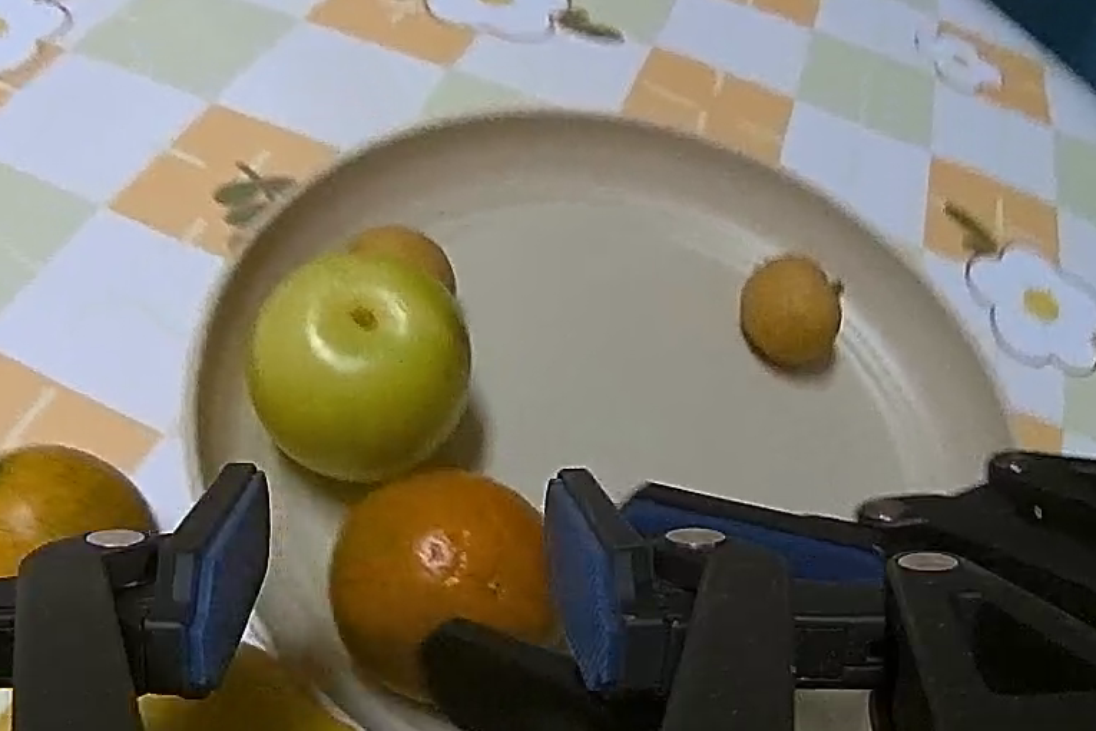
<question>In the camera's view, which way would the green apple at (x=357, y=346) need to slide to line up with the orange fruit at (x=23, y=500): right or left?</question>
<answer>left</answer>
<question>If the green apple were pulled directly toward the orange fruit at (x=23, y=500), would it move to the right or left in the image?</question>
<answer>left</answer>
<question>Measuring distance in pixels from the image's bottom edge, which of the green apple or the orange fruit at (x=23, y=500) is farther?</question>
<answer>the green apple</answer>
